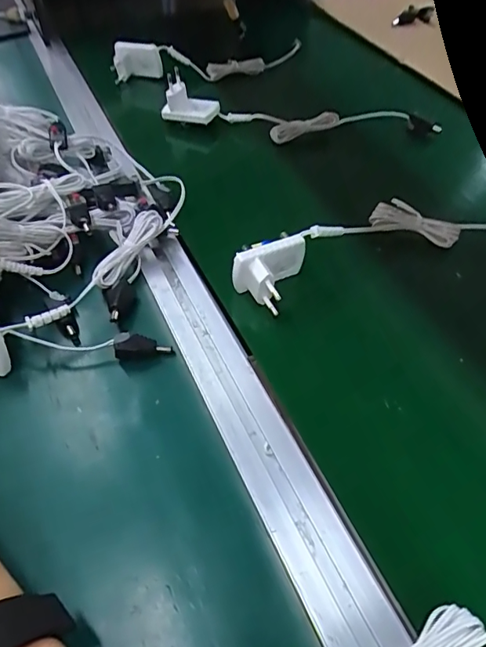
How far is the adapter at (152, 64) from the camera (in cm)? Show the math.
Edges: (112, 60), (290, 58)
True size ≈ 22.7 cm
Size in pixels = √((290 - 112)² + (60 - 58)²) = 178 px
Focal length ≈ 480 px
Distance = focal length × true size / size in pixels = 480 × 22.7 / 178 = 61.2 cm
